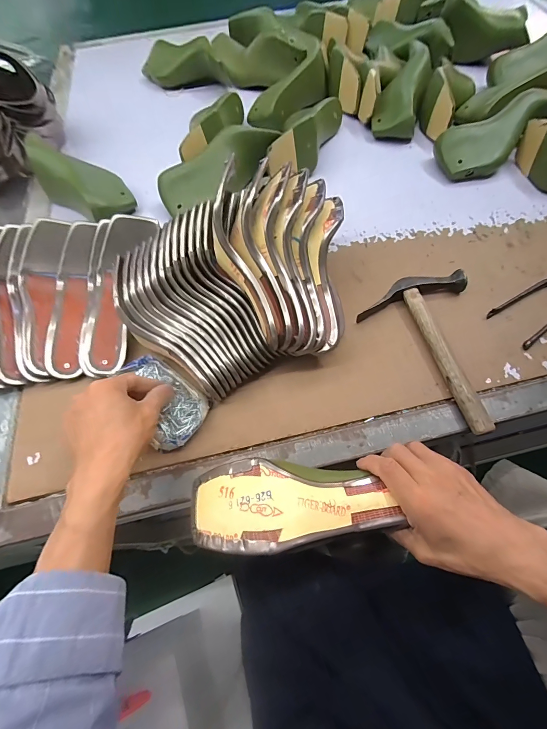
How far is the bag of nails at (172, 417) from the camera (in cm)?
40.1
